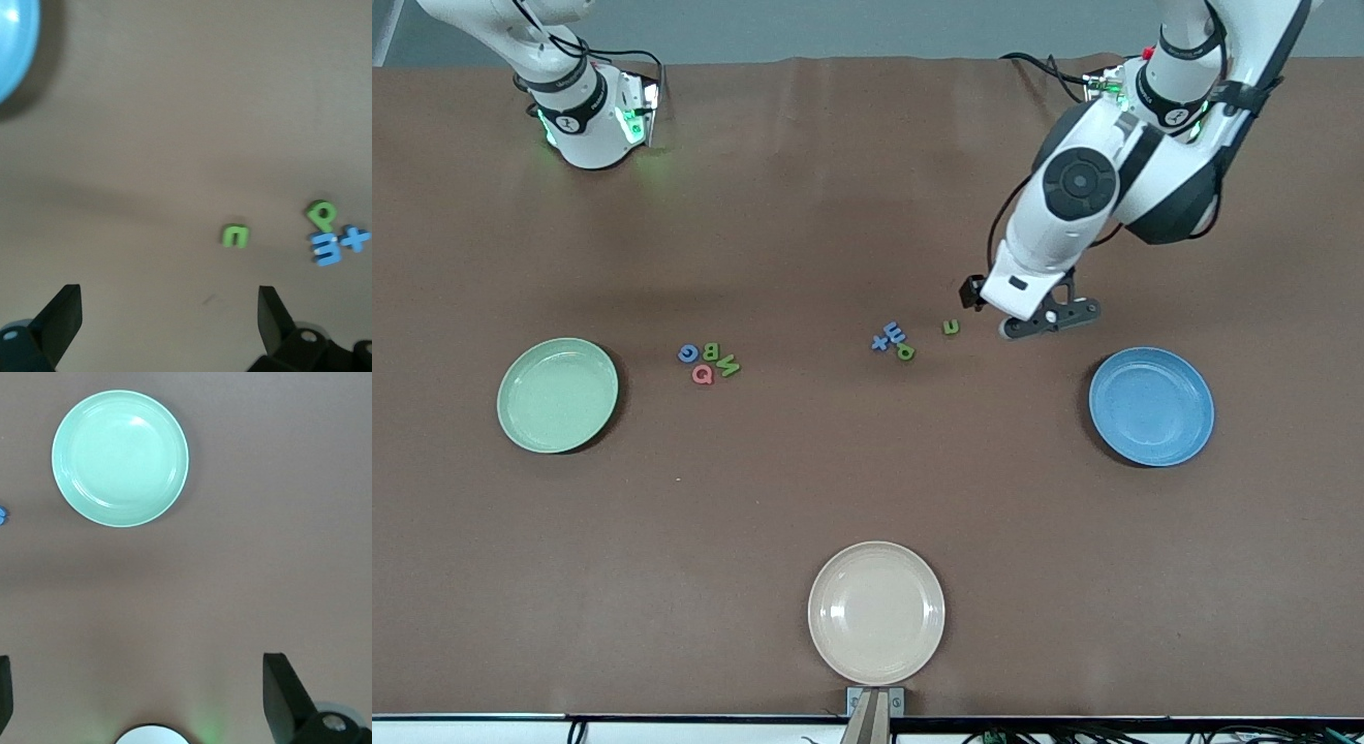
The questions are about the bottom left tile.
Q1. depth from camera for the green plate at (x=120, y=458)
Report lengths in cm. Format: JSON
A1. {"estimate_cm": 63.6}

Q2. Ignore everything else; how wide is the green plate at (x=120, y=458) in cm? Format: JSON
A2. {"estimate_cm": 19.9}

